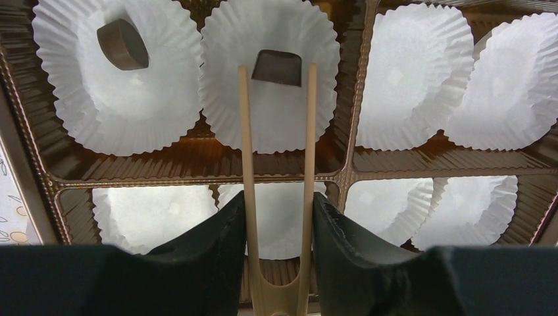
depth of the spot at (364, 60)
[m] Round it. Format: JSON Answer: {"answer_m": 0.14}
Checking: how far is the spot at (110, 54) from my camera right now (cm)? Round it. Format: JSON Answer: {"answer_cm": 14}
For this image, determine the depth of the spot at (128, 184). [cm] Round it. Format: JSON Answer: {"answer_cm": 15}
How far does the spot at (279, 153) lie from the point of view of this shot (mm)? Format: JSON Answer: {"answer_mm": 177}
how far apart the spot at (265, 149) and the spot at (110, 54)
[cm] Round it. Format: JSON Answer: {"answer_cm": 10}
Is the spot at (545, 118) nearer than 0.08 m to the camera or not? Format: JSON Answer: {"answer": false}
